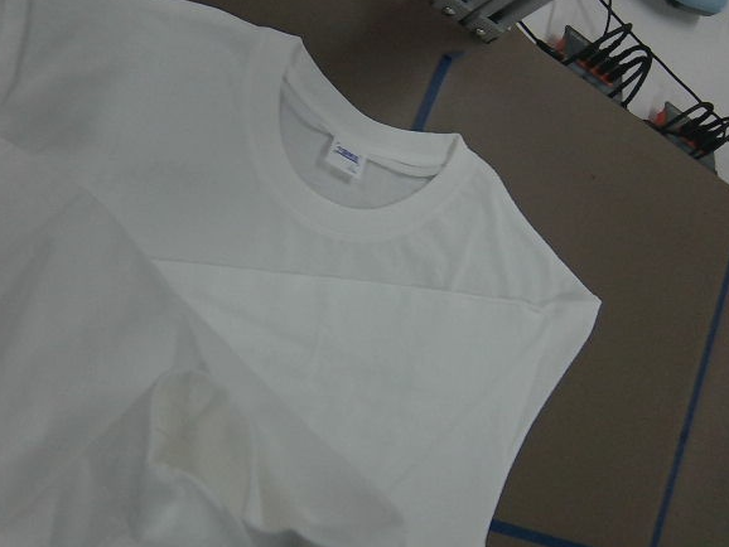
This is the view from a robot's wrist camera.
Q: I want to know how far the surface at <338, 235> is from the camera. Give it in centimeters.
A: about 43.4 cm
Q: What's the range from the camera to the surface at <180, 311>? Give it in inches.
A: about 14.6 in
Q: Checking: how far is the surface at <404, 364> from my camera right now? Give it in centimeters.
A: about 45.2 cm
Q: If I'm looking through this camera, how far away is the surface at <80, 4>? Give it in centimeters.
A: about 36.2 cm
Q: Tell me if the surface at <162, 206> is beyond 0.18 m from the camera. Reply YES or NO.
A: YES
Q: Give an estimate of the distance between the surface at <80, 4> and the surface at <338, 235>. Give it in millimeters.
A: about 223 mm
